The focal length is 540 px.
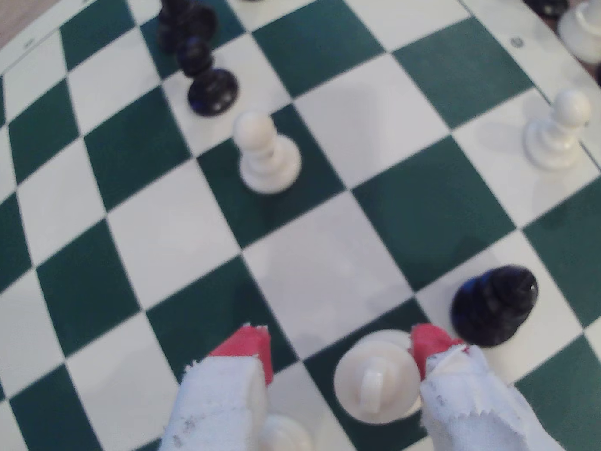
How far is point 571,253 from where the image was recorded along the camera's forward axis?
123 mm

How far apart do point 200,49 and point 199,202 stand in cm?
4.2

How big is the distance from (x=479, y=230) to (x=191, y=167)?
0.265ft

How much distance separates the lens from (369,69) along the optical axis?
149 mm

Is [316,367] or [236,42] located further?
[236,42]

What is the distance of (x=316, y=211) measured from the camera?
138mm

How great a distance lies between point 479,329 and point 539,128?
5.7 centimetres

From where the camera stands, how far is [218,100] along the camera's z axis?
14.9cm

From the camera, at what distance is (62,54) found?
0.573ft

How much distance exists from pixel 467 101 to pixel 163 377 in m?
0.113

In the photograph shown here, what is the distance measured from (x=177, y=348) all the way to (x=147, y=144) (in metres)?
0.062

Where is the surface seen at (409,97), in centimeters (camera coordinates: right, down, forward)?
(3.0, -3.6, 14.4)

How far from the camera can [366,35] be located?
6.04 inches

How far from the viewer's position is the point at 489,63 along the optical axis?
144 millimetres

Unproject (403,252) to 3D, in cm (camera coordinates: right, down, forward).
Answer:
(2.6, 0.7, 13.1)

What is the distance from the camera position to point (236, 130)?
12.3cm

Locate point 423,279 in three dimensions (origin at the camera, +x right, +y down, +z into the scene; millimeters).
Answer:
(30, 13, 128)

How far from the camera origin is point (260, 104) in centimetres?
15.1

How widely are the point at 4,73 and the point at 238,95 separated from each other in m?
0.119
